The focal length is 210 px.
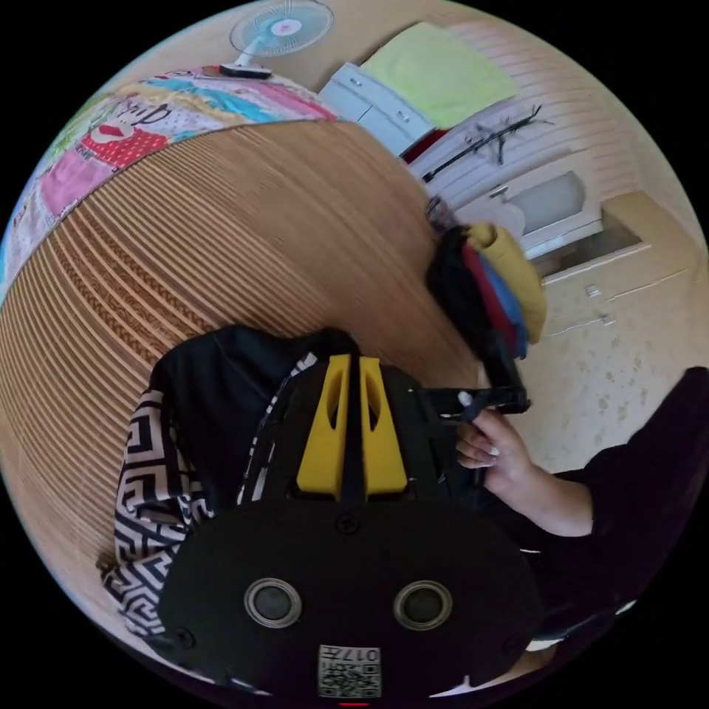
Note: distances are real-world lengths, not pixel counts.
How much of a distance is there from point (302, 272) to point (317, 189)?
0.174 m

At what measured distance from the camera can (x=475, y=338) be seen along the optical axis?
1.480ft

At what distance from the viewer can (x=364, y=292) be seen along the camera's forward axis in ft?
0.887

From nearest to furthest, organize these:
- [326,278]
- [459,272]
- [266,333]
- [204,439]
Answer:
1. [204,439]
2. [266,333]
3. [326,278]
4. [459,272]

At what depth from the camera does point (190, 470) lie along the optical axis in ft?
0.331

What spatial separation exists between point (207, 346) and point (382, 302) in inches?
9.09

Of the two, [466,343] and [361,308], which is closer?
[361,308]

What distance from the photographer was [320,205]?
0.251 metres

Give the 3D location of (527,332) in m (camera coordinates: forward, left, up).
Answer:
(0.415, -0.425, 0.074)

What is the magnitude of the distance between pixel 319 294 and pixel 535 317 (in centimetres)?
48.7

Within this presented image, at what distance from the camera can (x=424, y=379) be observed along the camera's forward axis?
1.062 ft

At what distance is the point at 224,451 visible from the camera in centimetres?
12.3

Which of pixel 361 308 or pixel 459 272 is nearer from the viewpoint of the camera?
pixel 361 308

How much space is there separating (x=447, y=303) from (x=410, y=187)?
44.8 cm

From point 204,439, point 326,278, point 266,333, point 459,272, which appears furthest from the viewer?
point 459,272

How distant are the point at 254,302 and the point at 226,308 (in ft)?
0.088

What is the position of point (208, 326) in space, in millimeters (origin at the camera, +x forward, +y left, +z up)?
(142, 120, 29)

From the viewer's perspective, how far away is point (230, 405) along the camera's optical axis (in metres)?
0.133

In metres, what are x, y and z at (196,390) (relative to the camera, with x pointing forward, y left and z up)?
(0.119, 0.112, -0.019)

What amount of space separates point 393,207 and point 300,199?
0.869ft

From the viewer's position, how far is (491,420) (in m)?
0.190

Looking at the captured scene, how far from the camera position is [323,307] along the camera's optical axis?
0.728 feet
